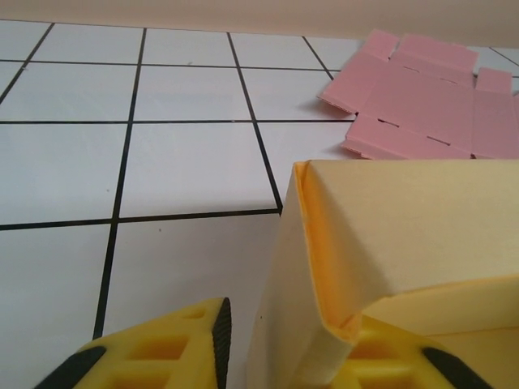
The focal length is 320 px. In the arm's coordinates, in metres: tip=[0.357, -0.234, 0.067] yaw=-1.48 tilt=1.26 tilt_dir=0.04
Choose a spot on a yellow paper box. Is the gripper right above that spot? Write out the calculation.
Yellow paper box: pixel (404, 243)
Spot straight below the gripper: (262, 313)
Error right in the image ~ 0.019 m
Error up in the image ~ -0.007 m, ignoring height (the point only appears above the landing spot because of the viewpoint)
Image right, in the arm's axes = (cos(yaw), sin(yaw)) = (cos(-1.48), sin(-1.48)) = (0.091, -0.996)
Image up, in the arm's axes = (-sin(yaw), cos(yaw)) = (0.996, 0.091)
Move = error right * image right + error up * image up = 0.019 * (0.091, -0.996) + (-0.007) * (0.996, 0.091) = (-0.005, -0.020) m
New position = tip + move = (0.357, -0.234) + (-0.005, -0.020) = (0.352, -0.254) m
Distance to move = sqrt((-0.005)**2 + (-0.020)**2) = 0.021 m
Lined up (within 0.02 m)? 0.021 >= 0.02, so no
